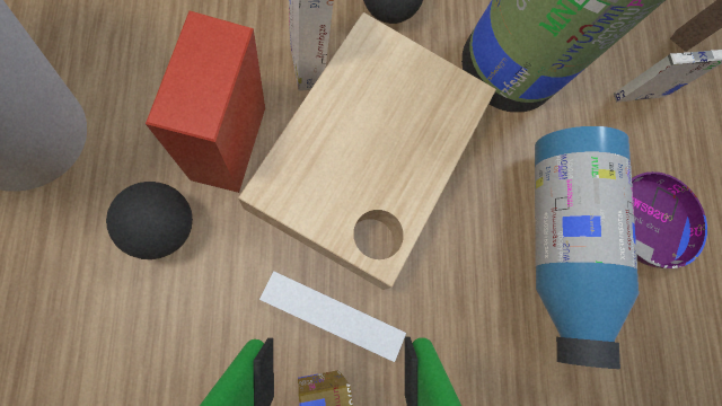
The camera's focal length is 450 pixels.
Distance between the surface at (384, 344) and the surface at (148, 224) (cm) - 13.5 centimeters
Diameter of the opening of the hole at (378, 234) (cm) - 2.7 centimeters
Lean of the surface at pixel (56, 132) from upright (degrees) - 6°
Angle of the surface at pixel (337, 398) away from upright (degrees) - 90°
